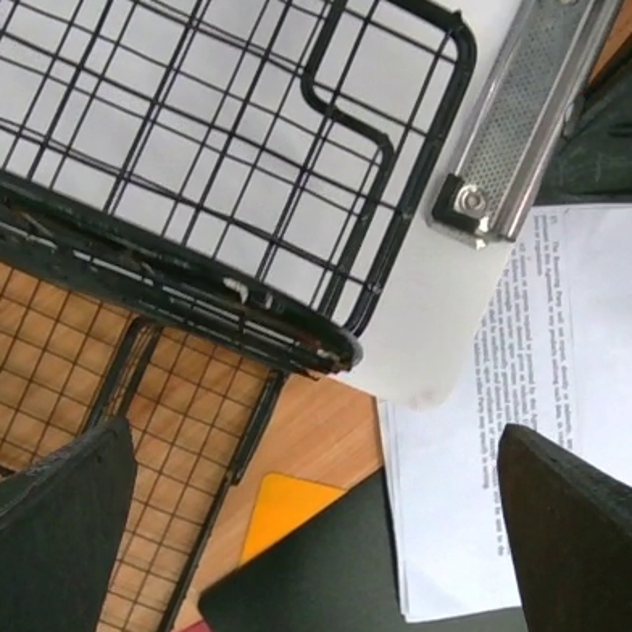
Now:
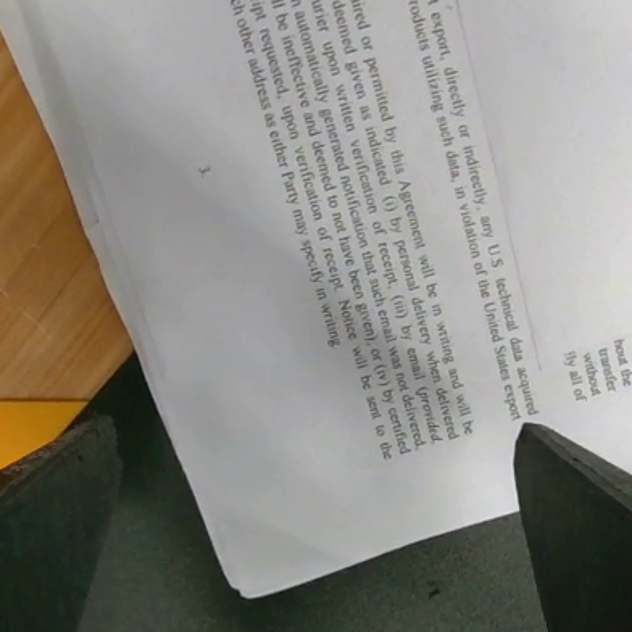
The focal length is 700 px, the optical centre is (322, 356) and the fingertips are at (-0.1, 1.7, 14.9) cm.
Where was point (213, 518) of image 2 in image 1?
[404, 570]
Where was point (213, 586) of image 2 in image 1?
[394, 612]
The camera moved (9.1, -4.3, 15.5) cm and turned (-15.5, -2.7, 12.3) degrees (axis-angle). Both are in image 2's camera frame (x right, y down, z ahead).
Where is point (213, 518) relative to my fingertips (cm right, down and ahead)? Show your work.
In image 1: (404, 570)
Lens distortion: small
Corrected for the turn = (404, 570) rotated by (15.5, 2.7, -12.3) degrees = (456, 352)
Shift in x = 456 - 213 = 243 px
Pixels from centre = 456 - 322 = 134 px
Depth = (focal length · move right - pixels from centre · move ahead) / shift = (700 · 9.1 - 134 · 15.5) / 243 = (6370 - 2077) / 243 = 4293 / 243 = 17.7 cm
Right of the camera = (x - centre x) · depth / focal length = (213 - 322) · 17.7 / 700 = -2.8 cm
Down from the camera = (y - centre y) · depth / focal length = (518 - 356) · 17.7 / 700 = 4.1 cm
Offset = (right, down, depth) - fingertips = (-2.8, 4.1, 17.7) - (-0.1, 1.7, 14.9) = (-2.7, 2.4, 2.8) cm
If I closed now, would that point be between the fingertips? no
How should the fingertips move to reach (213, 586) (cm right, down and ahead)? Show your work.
In image 1: (394, 612)
Lens distortion: small
Corrected for the turn = (394, 612) rotated by (15.5, 2.7, -12.3) degrees = (453, 391)
Shift in x = 453 - 213 = 240 px
Pixels from centre = 453 - 322 = 131 px
Depth = (focal length · move right - pixels from centre · move ahead) / shift = (700 · 9.1 - 131 · 15.5) / 240 = (6370 - 2030.5) / 240 = 4339.5 / 240 = 18.1 cm
Right of the camera = (x - centre x) · depth / focal length = (213 - 322) · 18.1 / 700 = -2.8 cm
Down from the camera = (y - centre y) · depth / focal length = (586 - 356) · 18.1 / 700 = 5.9 cm
Offset = (right, down, depth) - fingertips = (-2.8, 5.9, 18.1) - (-0.1, 1.7, 14.9) = (-2.7, 4.2, 3.2) cm
If I closed now, would that point be between the fingertips? no
